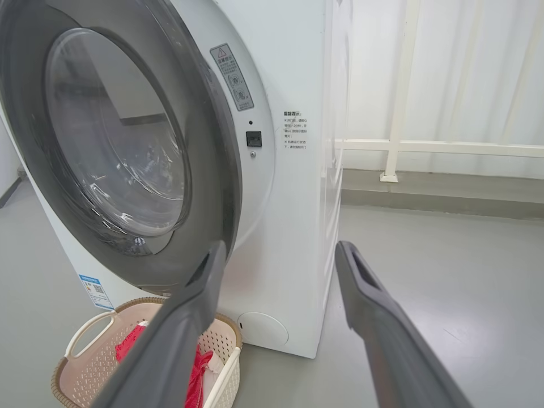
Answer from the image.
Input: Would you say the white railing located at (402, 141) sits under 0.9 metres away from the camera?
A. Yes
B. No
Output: B. No
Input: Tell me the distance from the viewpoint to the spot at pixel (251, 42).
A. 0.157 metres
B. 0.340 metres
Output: B. 0.340 metres
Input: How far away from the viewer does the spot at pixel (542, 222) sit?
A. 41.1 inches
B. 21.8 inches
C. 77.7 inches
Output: A. 41.1 inches
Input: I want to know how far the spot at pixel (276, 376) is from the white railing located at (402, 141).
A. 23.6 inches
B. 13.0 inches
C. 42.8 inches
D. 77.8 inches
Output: C. 42.8 inches
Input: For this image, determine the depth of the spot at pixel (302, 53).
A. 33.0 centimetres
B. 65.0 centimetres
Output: A. 33.0 centimetres
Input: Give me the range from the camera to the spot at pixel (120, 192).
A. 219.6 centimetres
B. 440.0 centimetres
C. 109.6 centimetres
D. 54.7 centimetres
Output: D. 54.7 centimetres
